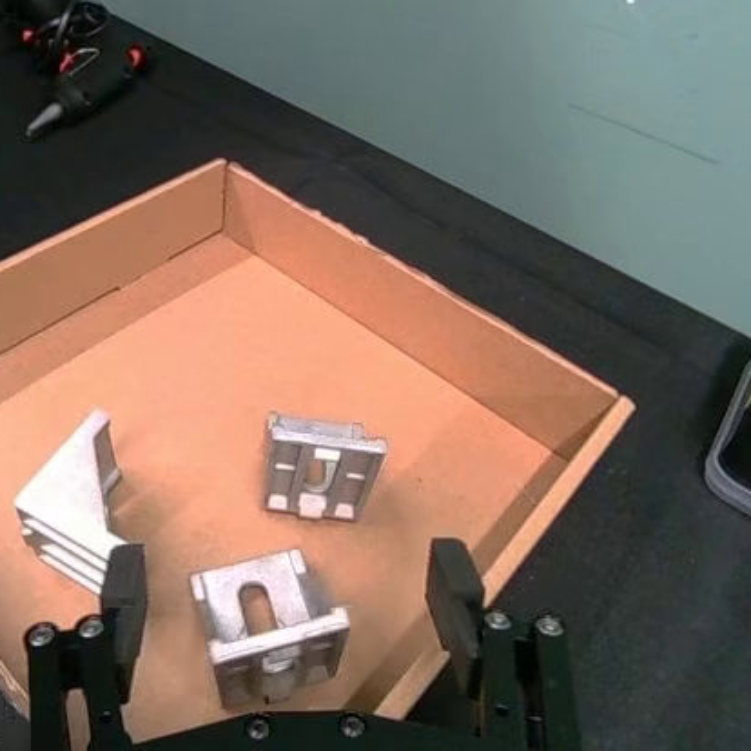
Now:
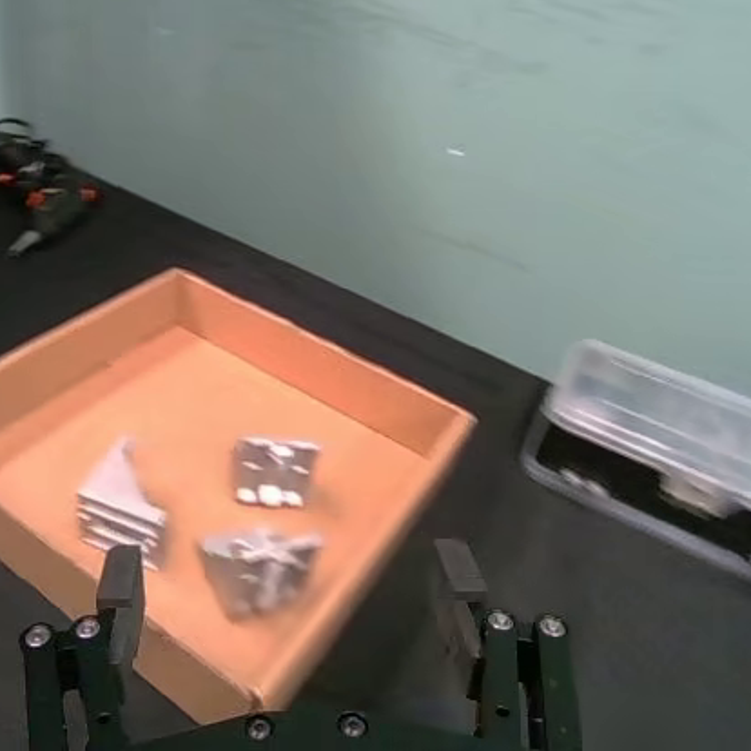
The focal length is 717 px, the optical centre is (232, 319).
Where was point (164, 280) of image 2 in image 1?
[196, 176]
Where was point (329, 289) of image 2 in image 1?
[438, 189]
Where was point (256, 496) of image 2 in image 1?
[290, 503]
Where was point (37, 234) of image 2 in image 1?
[59, 108]
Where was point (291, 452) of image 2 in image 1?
[336, 454]
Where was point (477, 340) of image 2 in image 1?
[634, 253]
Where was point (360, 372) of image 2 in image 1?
[465, 323]
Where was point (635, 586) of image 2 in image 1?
out of view
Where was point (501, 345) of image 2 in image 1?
[666, 261]
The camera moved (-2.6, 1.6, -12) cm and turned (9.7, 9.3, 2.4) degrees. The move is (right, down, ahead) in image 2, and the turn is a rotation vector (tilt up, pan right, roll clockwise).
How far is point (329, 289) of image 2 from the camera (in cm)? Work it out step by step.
Match in image 1: (438, 189)
Lens distortion: small
Corrected for the turn = (438, 189) rotated by (-9.7, -9.3, -2.4) degrees = (311, 308)
Parallax in y = 308 - 289 = 19 px
Pixels from centre = 308 - 319 = -11 px
Depth = (focal length × move down - pixels from centre × move ahead) / parallax = (717 × 1.6 - (-11) × (-12)) / 19 = (1147.2 - 132) / 19 = 1015.2 / 19 = 53.4 cm
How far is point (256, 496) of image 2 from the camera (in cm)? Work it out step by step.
Match in image 1: (290, 503)
Lens distortion: small
Corrected for the turn = (290, 503) rotated by (-9.7, -9.3, -2.4) degrees = (184, 639)
Parallax in y = 639 - 496 = 143 px
Pixels from centre = 639 - 319 = 320 px
Depth = (focal length × move down - pixels from centre × move ahead) / parallax = (717 × 1.6 - 320 × (-12)) / 143 = (1147.2 - (-3840)) / 143 = 4987.2 / 143 = 34.9 cm
